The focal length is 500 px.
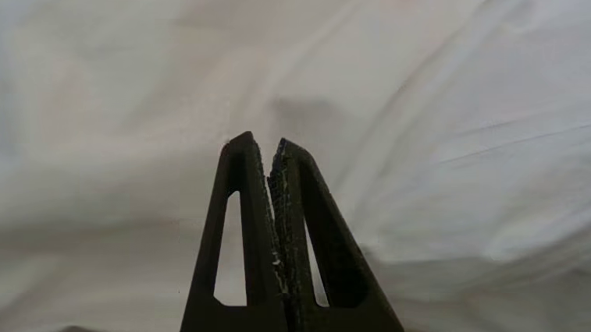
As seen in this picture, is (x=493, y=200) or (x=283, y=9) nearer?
(x=493, y=200)

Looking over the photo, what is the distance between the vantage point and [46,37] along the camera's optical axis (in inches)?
7.97

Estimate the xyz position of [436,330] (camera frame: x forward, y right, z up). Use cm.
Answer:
(42.4, 11.2, -13.4)

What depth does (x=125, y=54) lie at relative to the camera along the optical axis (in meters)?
0.210

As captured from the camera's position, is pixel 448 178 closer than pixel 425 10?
Yes

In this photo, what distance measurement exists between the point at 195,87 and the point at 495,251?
144mm

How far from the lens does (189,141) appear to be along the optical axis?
0.212 metres

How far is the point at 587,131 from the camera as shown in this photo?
22.2 centimetres

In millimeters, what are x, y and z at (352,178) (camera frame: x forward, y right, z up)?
(245, 26, -6)

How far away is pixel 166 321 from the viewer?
0.745ft

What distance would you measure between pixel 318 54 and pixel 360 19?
33mm

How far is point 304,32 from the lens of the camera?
0.263 metres

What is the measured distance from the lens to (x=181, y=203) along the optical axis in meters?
0.213

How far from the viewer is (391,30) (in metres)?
0.265

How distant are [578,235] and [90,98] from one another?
20.6 cm

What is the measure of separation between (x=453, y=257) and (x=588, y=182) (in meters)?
0.060

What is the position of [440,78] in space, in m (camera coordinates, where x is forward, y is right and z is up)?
(0.255, 0.068, 0.042)

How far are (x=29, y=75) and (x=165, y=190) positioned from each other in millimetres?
73

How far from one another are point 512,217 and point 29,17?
21.8 centimetres

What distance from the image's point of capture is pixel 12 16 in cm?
20.6
